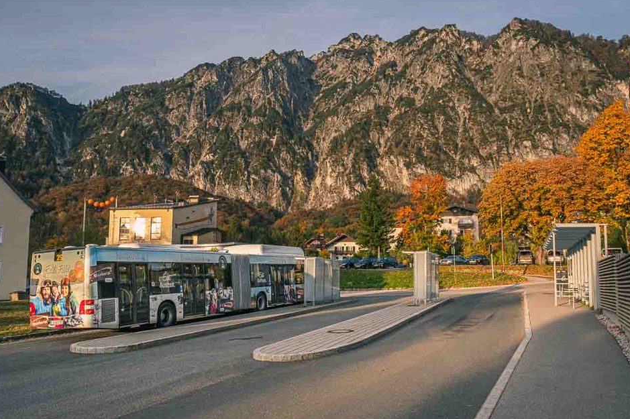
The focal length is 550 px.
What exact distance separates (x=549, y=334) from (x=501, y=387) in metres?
7.32

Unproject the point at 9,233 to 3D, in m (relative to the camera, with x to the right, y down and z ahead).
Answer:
(-23.99, 1.90, 42.91)

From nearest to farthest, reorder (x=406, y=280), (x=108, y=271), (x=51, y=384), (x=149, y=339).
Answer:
(x=51, y=384)
(x=149, y=339)
(x=108, y=271)
(x=406, y=280)

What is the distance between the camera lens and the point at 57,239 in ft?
230

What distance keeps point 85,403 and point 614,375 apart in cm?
876

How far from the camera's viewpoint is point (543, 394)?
8.16 meters

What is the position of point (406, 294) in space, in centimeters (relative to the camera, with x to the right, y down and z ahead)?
(689, 639, 4098)

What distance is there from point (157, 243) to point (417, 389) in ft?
196

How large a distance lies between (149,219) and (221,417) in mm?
61523

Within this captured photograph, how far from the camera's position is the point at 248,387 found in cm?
902

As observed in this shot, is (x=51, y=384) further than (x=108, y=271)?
No

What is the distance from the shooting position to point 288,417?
701 centimetres

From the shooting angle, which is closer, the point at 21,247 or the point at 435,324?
the point at 435,324

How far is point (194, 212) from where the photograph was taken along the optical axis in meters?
68.9

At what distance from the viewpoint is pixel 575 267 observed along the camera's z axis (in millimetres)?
29684

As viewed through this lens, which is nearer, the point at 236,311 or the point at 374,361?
the point at 374,361

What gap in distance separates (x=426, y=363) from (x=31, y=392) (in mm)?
7336

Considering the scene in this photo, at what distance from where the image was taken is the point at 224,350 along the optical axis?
44.6ft

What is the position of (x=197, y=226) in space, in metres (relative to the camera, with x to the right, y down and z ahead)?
(-14.86, 2.22, 69.29)

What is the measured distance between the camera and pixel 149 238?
65.4 metres

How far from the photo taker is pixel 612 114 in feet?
142

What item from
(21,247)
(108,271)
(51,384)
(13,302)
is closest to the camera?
(51,384)

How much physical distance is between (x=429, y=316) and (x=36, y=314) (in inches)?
568
